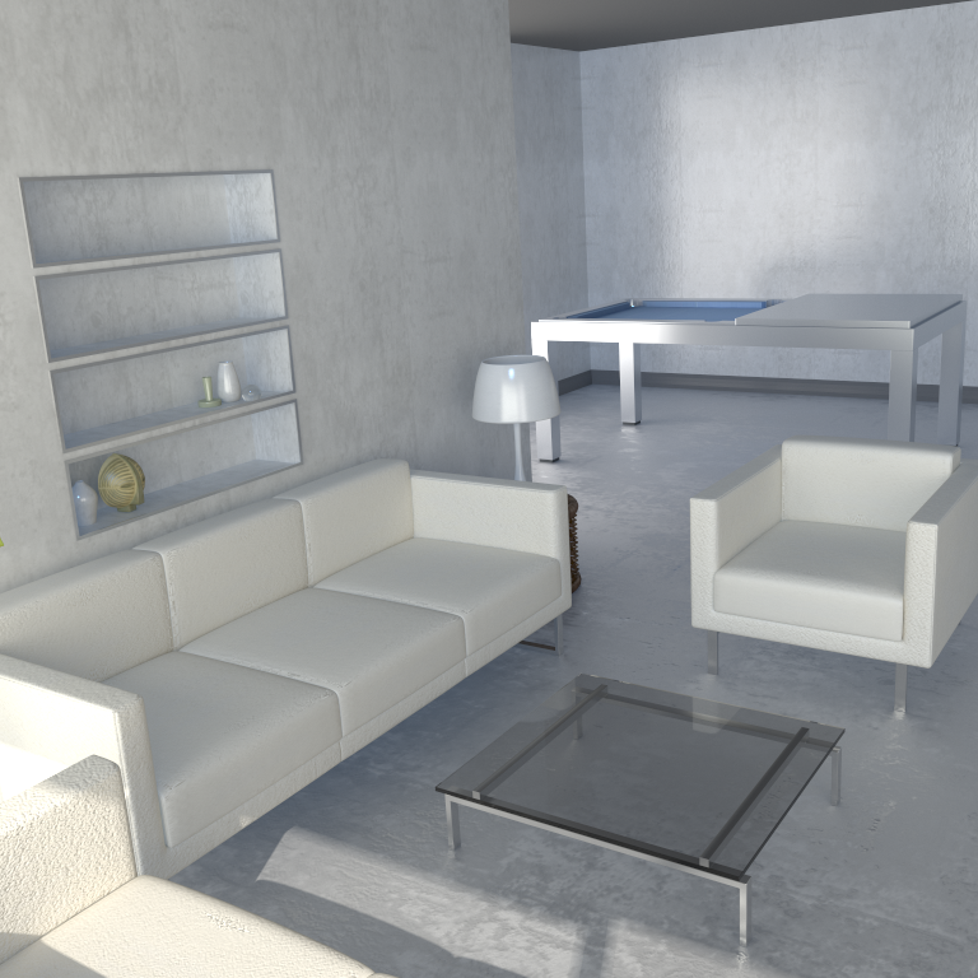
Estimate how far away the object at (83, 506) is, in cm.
331.8
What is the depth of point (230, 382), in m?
3.702
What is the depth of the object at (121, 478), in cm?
341.6
